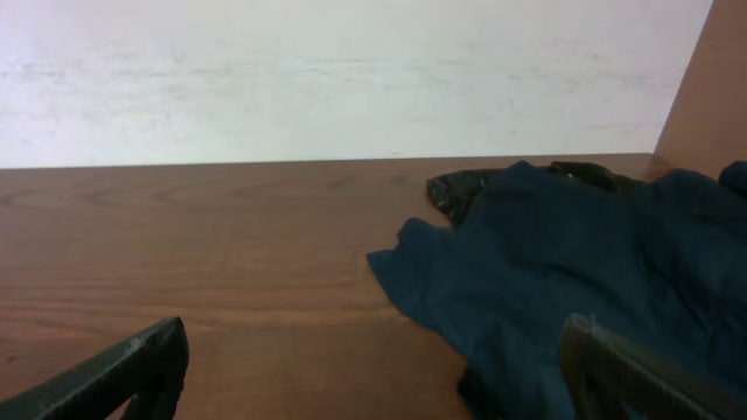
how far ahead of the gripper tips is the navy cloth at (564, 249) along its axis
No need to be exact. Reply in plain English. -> Along the tool axis, the navy cloth at (564, 249) sits beyond the tool tip by 22 cm.
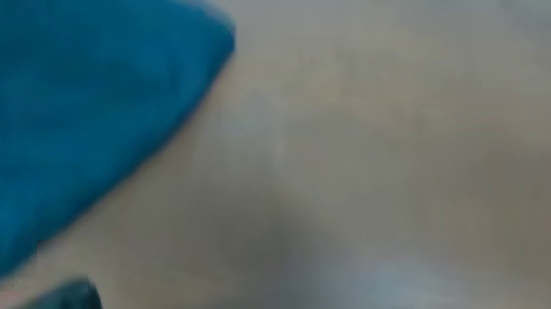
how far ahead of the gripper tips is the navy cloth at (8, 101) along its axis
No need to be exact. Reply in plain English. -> Along the tool axis, the navy cloth at (8, 101) sits beyond the tool tip by 29 cm.
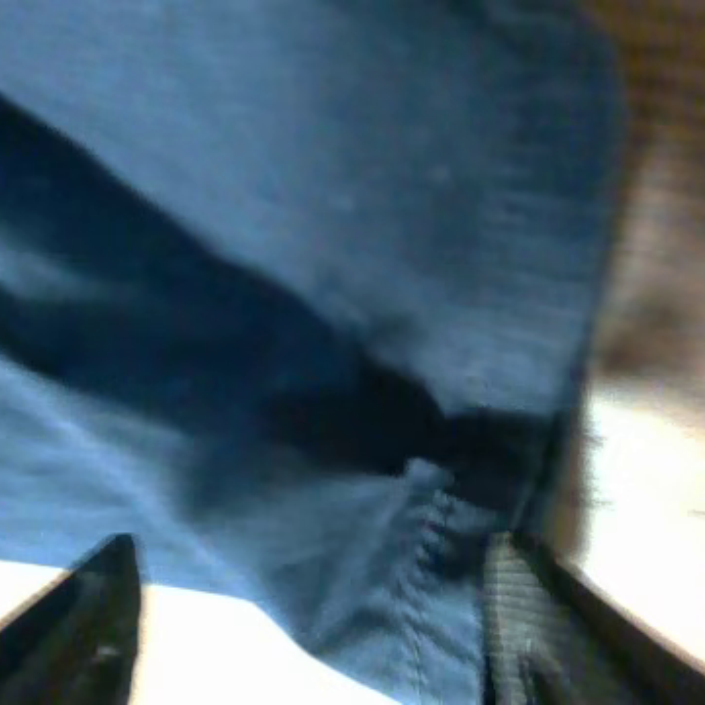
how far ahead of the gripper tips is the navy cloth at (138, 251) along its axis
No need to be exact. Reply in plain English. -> Along the tool axis, the navy cloth at (138, 251) sits beyond the tool tip by 5 cm.
